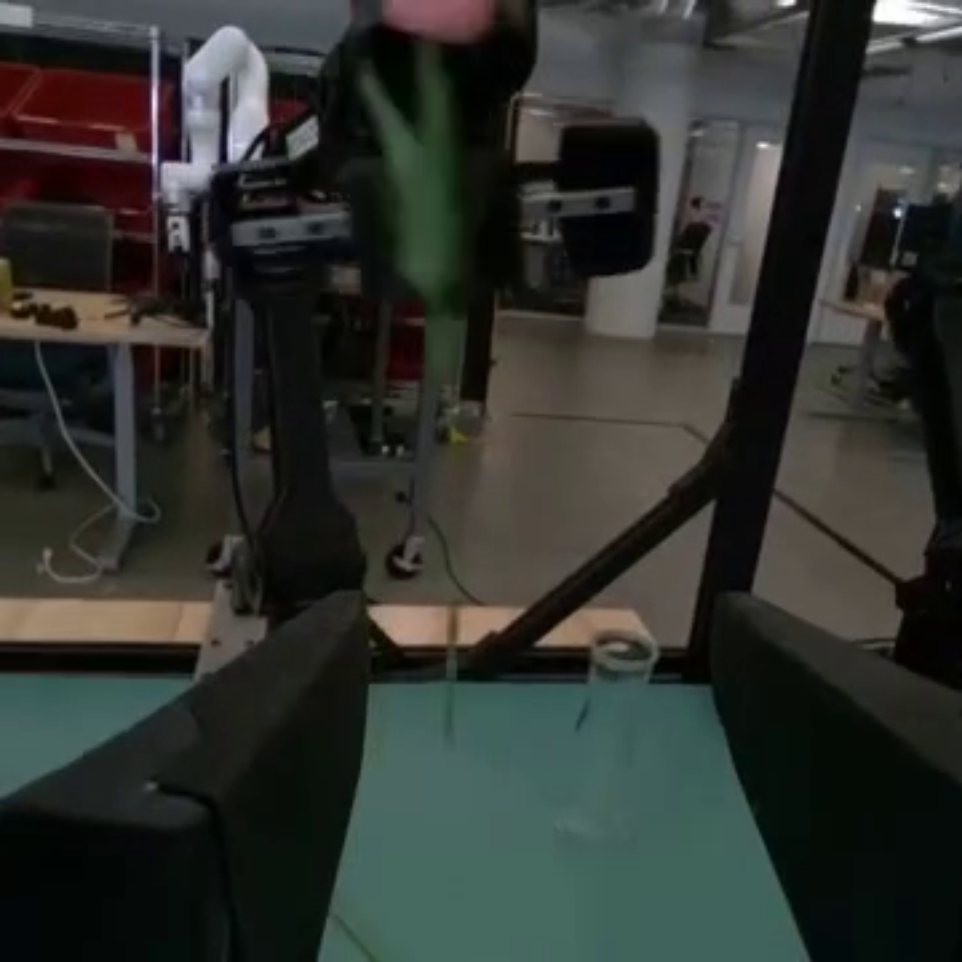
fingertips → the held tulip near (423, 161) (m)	0.276
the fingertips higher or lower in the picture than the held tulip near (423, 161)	lower
